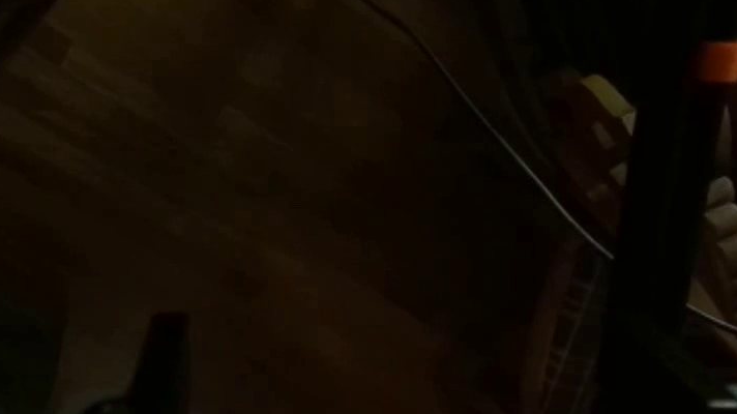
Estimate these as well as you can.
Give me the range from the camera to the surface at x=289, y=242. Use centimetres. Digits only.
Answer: 138.4
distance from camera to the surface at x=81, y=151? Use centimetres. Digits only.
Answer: 124.0
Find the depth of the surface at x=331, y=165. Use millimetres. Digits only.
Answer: 1370
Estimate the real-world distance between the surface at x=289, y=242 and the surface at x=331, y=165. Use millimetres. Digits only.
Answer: 161
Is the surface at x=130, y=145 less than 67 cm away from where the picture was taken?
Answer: no
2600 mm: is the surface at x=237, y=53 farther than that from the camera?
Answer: no
